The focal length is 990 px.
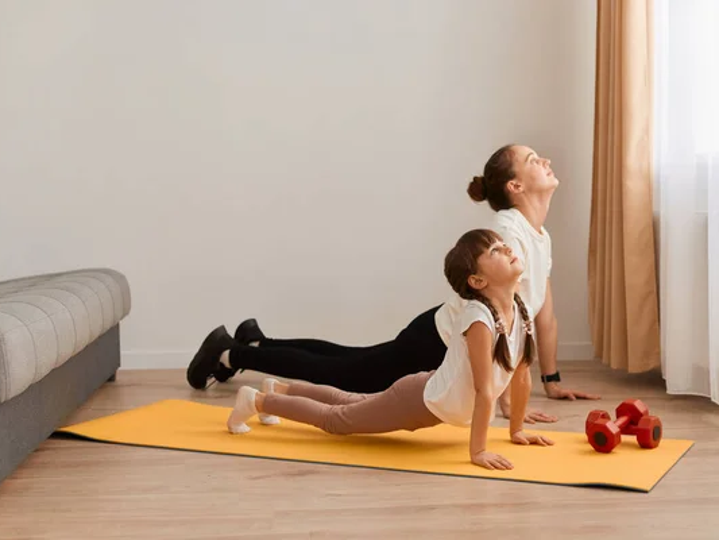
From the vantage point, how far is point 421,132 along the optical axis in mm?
3850

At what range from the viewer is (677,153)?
9.69 feet

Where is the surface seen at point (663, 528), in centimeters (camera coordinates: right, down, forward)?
(58, 49, 189)

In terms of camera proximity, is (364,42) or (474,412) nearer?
(474,412)

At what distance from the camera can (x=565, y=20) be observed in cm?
384

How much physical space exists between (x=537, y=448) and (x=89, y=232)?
2.05m

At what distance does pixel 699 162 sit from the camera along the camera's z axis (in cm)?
291

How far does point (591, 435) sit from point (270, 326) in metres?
1.71

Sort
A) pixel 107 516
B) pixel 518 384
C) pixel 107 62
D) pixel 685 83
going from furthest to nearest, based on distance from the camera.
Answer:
pixel 107 62 → pixel 685 83 → pixel 518 384 → pixel 107 516

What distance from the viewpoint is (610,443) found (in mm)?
2387

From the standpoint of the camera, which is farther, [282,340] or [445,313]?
[282,340]

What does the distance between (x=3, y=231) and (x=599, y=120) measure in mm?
2252

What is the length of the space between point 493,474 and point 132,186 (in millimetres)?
2071

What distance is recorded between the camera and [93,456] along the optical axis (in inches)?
98.4

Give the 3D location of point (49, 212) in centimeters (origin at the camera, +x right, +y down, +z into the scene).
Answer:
(-117, -22, 376)

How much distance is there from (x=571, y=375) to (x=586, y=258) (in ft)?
1.87

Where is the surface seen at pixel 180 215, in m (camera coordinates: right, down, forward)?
(-0.69, -0.21, 3.80)

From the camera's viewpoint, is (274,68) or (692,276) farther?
(274,68)

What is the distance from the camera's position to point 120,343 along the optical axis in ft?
12.5

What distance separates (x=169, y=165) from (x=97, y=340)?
0.89 metres

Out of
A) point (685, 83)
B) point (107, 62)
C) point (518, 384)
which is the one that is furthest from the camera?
point (107, 62)

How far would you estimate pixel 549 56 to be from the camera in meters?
3.86

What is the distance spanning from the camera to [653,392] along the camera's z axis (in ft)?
10.6
